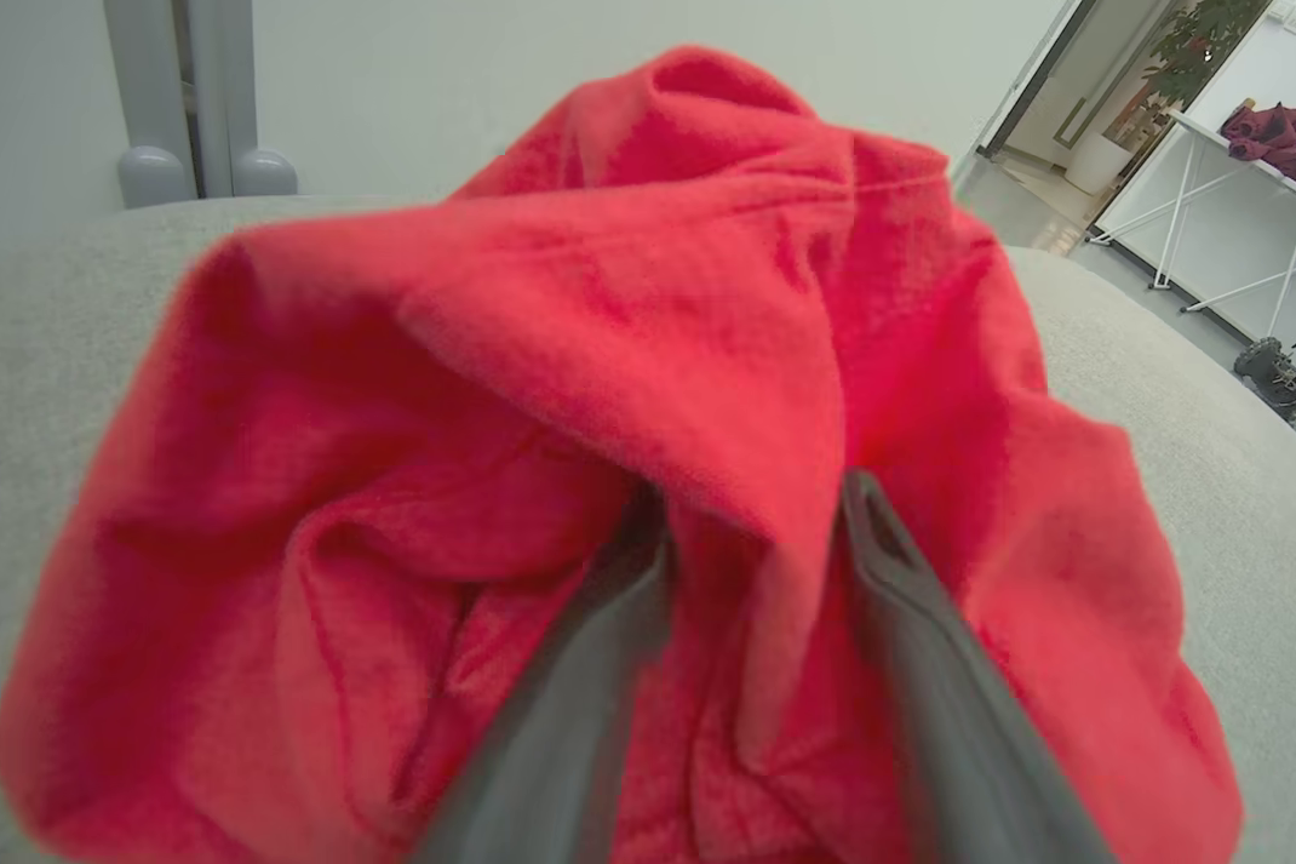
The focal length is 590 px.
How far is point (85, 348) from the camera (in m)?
0.176
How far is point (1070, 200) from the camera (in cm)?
396.4
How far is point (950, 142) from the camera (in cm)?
93.5
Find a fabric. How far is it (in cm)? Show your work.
Location: (1278, 135)
Edge pixels: (1273, 165), (1278, 105)
Size in the image = √((1278 - 1273)² + (165 - 105)²) = 60 px
Real size ≈ 27.1 cm
Depth = focal length × real size / size in the image = 590 × 27.1 / 60 = 266.5 cm
